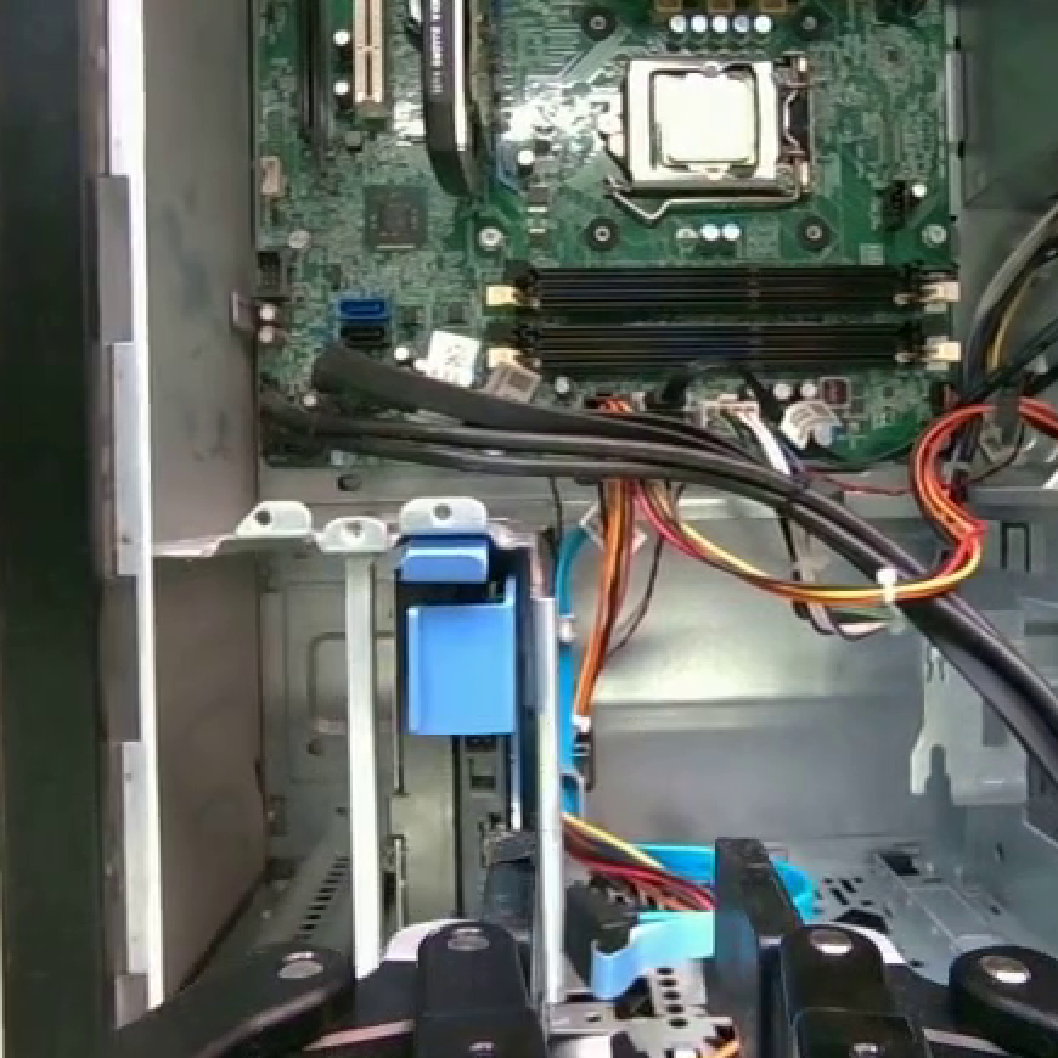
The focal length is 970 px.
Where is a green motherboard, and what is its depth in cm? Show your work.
Pixel: (755, 42)
Endpoints: (261, 177), (947, 177)
Span in pixels = 947 - 261 = 686 px
Real span ≈ 24.2 cm
Depth = focal length × real span / span in pixels = 970 × 24.2 / 686 = 34.2 cm
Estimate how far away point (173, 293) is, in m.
0.261
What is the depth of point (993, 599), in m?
0.317
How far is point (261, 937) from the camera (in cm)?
26.8
